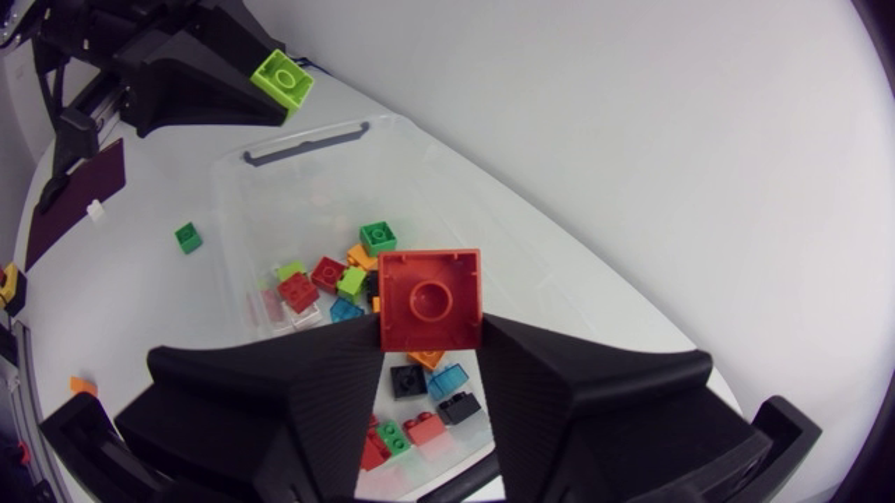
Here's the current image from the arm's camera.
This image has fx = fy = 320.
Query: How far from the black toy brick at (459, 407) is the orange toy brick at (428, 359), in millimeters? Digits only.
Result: 58
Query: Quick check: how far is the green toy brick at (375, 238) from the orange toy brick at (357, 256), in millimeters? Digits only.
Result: 31
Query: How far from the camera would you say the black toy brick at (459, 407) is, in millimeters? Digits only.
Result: 260
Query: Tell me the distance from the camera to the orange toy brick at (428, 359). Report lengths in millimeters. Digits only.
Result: 296
